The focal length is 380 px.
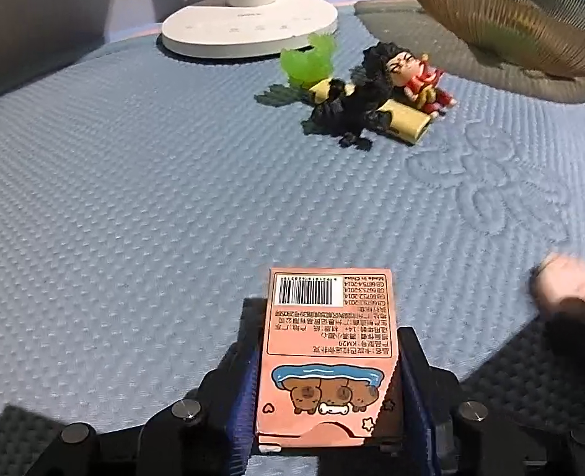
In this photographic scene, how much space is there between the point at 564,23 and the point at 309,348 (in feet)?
0.90

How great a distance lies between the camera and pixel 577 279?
12.6cm

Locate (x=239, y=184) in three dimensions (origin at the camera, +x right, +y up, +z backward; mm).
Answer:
(-25, 26, -179)

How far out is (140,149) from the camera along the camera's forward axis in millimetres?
197

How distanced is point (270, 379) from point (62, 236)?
128 mm

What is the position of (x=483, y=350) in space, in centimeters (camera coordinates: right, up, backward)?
(7.0, -4.2, -12.4)

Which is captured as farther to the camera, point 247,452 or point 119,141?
point 119,141

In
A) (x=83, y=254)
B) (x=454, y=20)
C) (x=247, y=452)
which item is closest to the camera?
(x=247, y=452)

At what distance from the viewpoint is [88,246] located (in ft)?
0.51

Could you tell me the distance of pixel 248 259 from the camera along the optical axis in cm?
15.2

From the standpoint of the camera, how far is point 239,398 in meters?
0.08

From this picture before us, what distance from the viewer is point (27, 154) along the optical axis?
0.659 ft

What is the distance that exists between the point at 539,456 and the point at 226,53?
284mm

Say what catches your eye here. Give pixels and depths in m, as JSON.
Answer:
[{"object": "pink printed box", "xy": [329, 353], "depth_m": 0.102}, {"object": "golden ribbed bowl", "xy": [512, 12], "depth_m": 0.204}, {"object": "grey mat", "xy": [456, 55], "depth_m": 0.278}, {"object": "red-clad figurine", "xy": [416, 74], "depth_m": 0.212}, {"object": "yellow block", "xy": [403, 123], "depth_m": 0.194}, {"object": "black toy", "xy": [351, 108], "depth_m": 0.189}]

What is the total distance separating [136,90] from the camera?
0.784ft

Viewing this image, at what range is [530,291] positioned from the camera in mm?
138

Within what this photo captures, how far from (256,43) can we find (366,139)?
120mm

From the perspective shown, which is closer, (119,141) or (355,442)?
(355,442)
